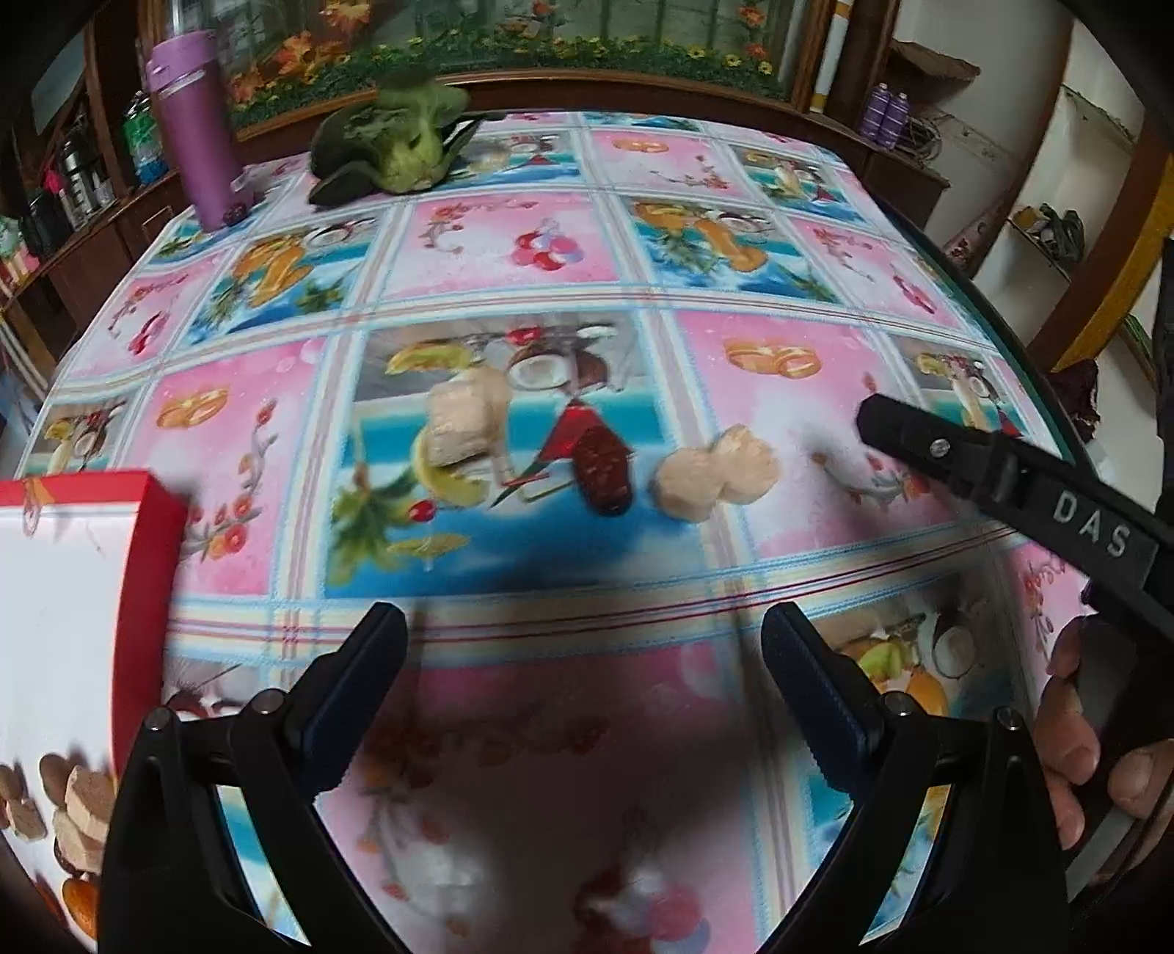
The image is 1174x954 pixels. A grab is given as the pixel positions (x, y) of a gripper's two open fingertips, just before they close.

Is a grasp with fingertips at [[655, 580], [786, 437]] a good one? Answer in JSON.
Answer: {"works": true}

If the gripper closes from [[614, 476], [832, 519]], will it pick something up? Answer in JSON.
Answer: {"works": false, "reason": "blocked"}

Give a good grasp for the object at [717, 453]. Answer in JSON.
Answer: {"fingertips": [[673, 433], [751, 539]]}

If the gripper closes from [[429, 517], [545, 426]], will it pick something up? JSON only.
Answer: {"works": false, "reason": "slips"}

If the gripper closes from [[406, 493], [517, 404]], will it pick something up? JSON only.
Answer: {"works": true}

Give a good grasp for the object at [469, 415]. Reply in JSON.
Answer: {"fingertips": [[407, 440], [525, 440]]}

